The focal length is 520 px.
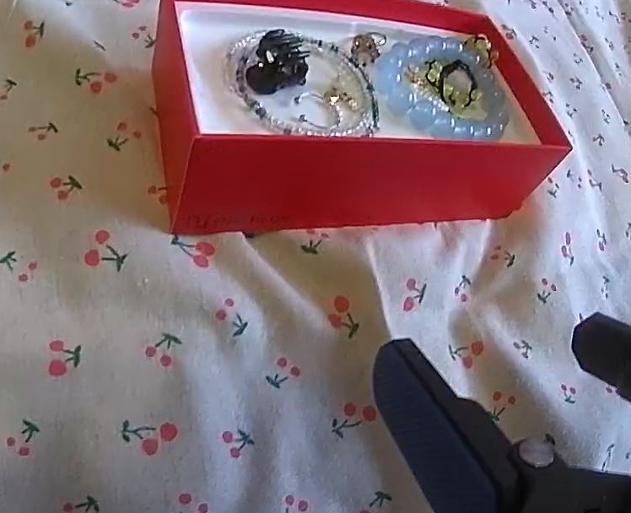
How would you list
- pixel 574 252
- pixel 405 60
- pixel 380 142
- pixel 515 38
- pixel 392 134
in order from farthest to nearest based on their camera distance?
pixel 515 38 → pixel 574 252 → pixel 405 60 → pixel 392 134 → pixel 380 142

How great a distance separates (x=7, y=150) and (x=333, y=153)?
13.1cm

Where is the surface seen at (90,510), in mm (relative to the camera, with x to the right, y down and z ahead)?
(-67, 86, 145)

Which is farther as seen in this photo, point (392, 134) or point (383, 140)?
point (392, 134)

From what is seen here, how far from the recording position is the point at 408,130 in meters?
0.213

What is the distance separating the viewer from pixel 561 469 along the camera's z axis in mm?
75

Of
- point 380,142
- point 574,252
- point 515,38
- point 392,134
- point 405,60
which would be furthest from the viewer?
point 515,38

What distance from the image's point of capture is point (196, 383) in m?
0.177

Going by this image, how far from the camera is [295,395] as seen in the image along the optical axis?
191mm

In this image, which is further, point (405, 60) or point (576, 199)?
point (576, 199)

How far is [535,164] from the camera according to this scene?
8.71 inches

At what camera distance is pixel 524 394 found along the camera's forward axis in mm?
222

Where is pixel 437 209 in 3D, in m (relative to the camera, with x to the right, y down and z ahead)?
(0.056, -0.020, 0.231)

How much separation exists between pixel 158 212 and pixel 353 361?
9.7 cm

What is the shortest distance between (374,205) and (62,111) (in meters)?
0.137

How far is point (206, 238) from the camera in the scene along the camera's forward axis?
0.200 metres

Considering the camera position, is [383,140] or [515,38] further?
[515,38]

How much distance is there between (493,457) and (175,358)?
12.7 centimetres

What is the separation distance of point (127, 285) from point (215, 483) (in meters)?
0.079

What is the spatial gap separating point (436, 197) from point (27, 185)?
17.0cm

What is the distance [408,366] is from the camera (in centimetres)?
10.7

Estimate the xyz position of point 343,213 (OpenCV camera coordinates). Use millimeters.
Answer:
(12, -17, 212)

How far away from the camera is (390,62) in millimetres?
222
